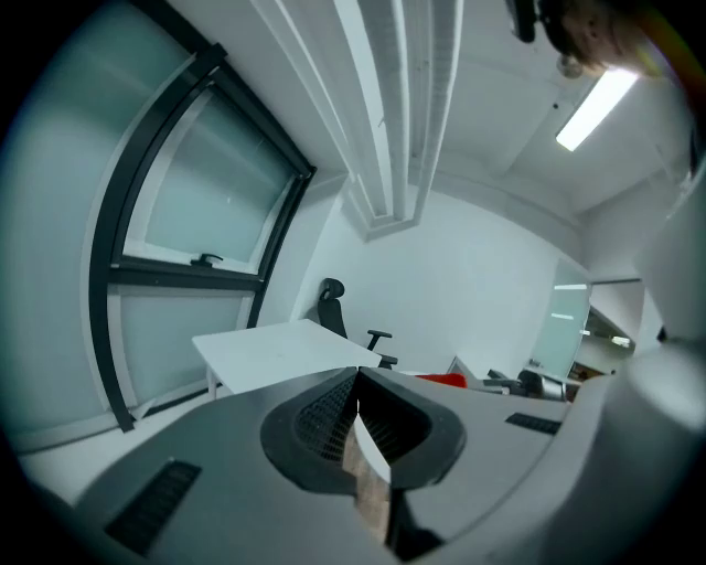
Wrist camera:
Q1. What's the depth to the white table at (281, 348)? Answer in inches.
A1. ~27.2 in

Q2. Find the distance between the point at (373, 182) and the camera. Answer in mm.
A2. ~1344 mm

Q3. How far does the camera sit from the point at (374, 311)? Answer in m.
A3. ~1.848 m

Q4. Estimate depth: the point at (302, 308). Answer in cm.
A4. ~121.3 cm

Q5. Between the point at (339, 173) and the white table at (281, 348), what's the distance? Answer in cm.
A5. ~110.8 cm

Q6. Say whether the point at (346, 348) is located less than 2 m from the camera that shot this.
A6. Yes

